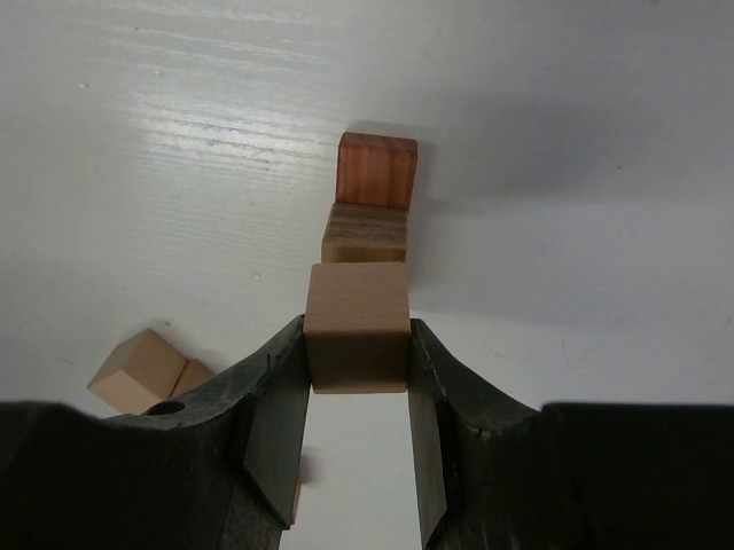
I want to know the distance between the gripper fingertips and the plain tan cube at [358, 312]. (Unit: cm)
=> 1.6 centimeters
